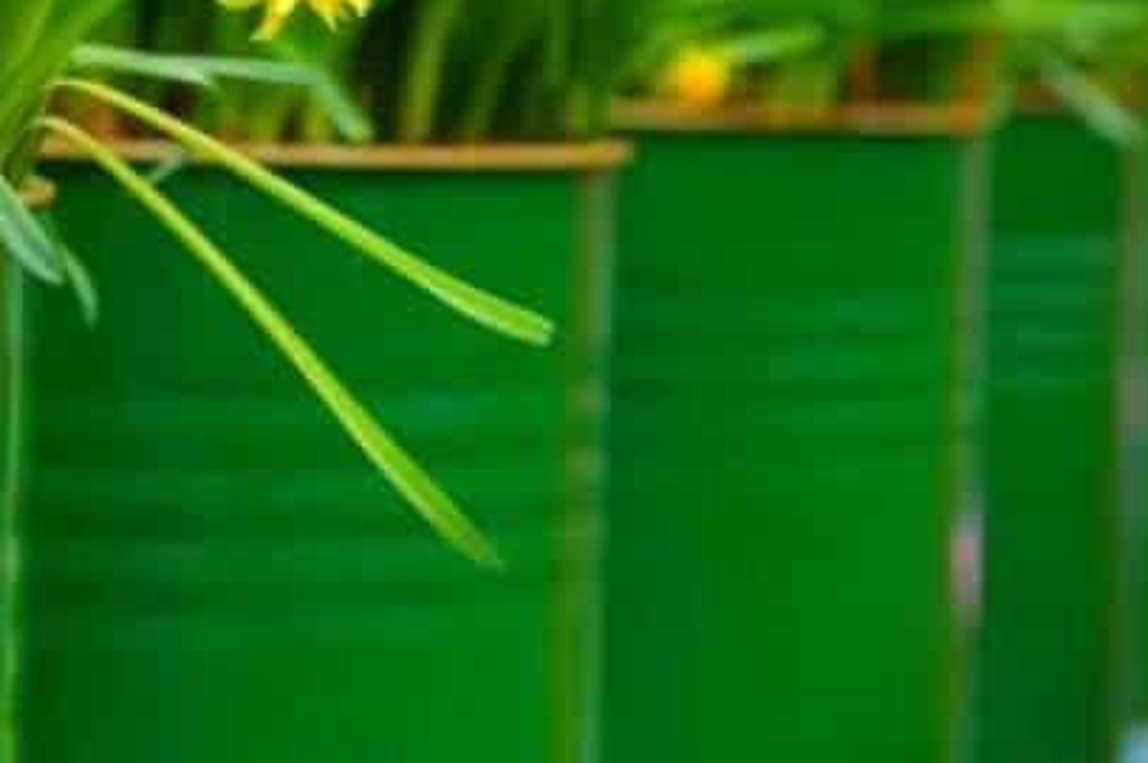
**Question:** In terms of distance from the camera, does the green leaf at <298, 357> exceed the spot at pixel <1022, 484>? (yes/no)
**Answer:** No.

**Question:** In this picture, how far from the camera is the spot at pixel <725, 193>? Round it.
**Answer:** 252 cm.

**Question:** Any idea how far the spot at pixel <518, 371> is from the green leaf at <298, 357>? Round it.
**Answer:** 46 cm.

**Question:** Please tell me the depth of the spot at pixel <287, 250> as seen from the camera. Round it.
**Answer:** 211 cm.

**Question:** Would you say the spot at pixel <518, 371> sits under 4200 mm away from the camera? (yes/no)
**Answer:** Yes.

